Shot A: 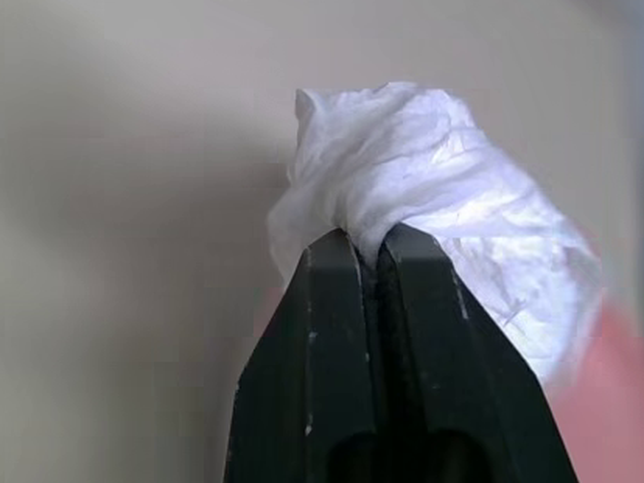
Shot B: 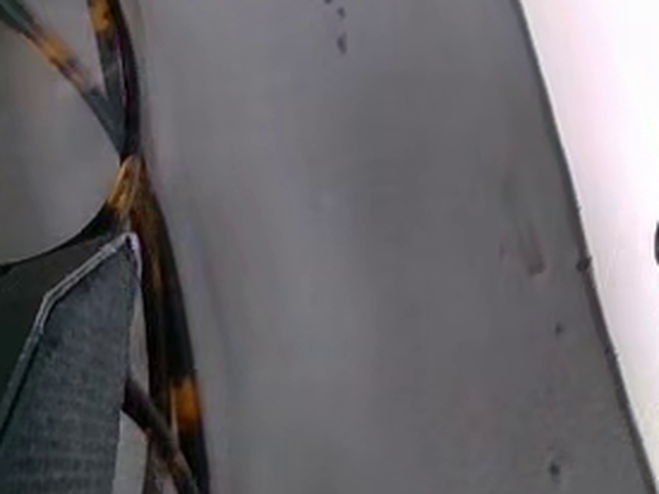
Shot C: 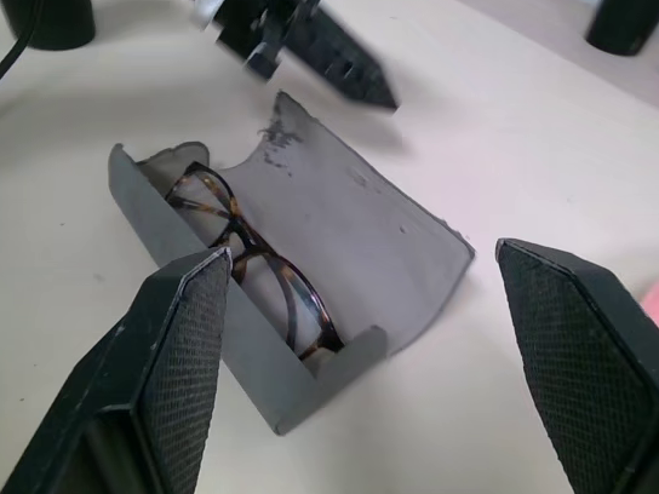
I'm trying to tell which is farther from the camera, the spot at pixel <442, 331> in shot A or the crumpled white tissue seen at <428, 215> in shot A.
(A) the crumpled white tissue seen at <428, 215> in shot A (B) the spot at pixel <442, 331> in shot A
A
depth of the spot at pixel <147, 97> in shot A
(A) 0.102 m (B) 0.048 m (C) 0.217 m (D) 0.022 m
C
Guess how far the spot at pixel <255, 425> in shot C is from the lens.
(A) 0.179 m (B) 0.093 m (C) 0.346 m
A
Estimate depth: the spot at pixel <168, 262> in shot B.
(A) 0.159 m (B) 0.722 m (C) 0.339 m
A
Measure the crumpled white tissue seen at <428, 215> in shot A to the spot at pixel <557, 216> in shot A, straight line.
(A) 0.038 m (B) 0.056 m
A
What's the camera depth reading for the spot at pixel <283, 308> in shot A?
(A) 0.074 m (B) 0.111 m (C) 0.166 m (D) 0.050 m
A
